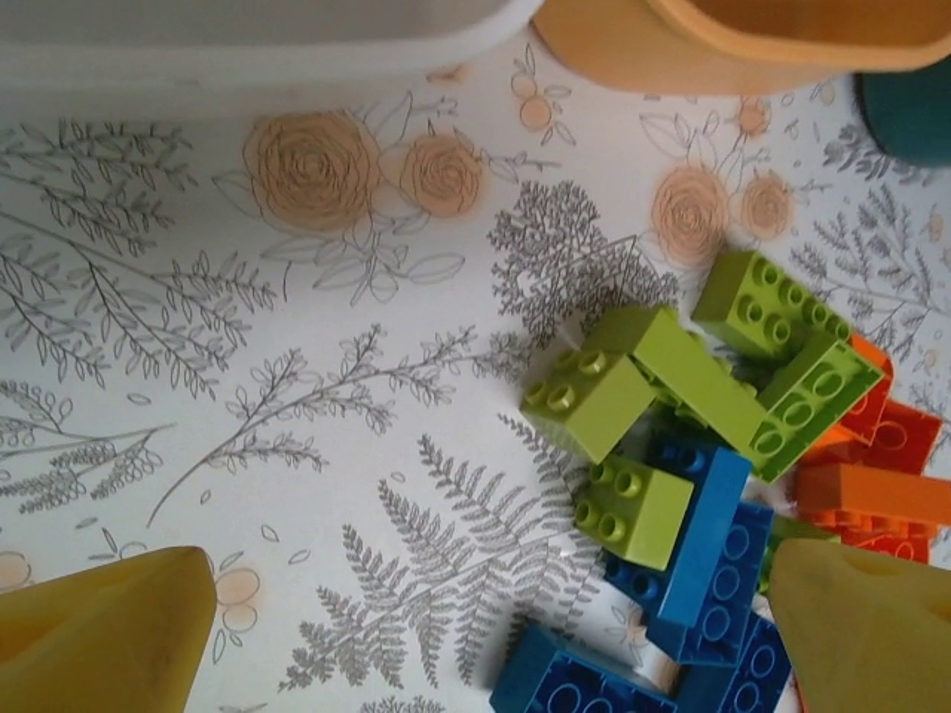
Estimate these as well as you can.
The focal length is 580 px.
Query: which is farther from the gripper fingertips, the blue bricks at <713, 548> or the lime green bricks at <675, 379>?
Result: blue bricks
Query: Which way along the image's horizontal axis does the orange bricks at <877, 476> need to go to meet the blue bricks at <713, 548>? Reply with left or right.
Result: left
